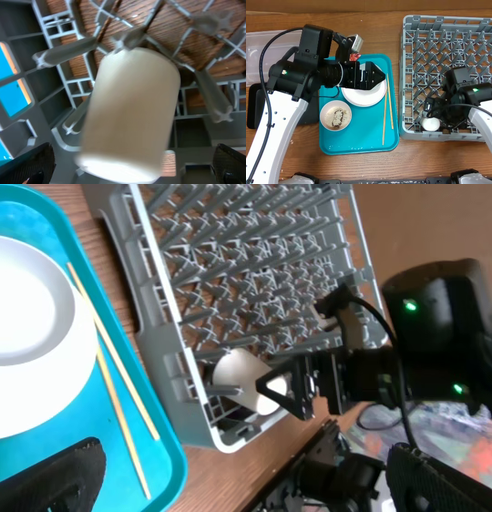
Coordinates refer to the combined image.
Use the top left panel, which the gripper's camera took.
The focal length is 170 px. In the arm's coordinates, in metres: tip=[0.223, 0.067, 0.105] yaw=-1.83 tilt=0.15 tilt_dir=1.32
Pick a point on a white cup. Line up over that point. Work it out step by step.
White cup: at (130, 106)
Going straight down, the gripper lands at: (134, 147)
Error right in the picture ~ -0.005 m
Error up in the picture ~ 0.016 m
Picture right, in the arm's axes = (cos(yaw), sin(yaw)) = (cos(-1.83), sin(-1.83)) = (-0.256, -0.967)
Picture up, in the arm's axes = (-sin(yaw), cos(yaw)) = (0.967, -0.256)
Move = error right * picture right + error up * picture up = -0.005 * (-0.256, -0.967) + 0.016 * (0.967, -0.256) = (0.017, 0.001) m
New position = tip + move = (0.223, 0.067) + (0.017, 0.001) = (0.240, 0.068) m
Distance to move = sqrt(0.017**2 + 0.001**2) = 0.017 m
Lined up to begin with (within 0.02 m)? 0.017 < 0.02, so yes
